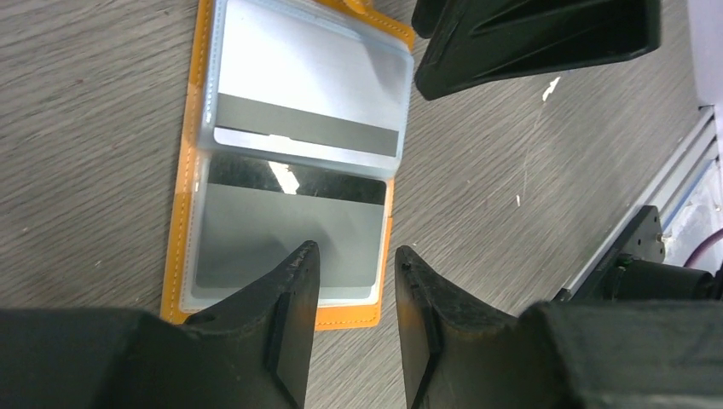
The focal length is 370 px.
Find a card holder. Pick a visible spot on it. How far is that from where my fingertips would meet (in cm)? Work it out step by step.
Where the fingertips would meet: pixel (355, 251), depth ≈ 14.9 cm
Card holder: pixel (299, 77), depth ≈ 15.0 cm
Forward = object depth − fingertip depth = 15.0 − 14.9 = 0.1 cm
Right of the fingertips ≈ -2.3 cm
Down from the fingertips ≈ -7.1 cm
Straight-line distance = √(forward² + right² + down²) = √(0.1² + (-2.3)² + (-7.1)²) = 7.5 cm
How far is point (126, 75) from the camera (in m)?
0.132
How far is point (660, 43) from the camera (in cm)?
11.2
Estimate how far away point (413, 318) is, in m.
0.092
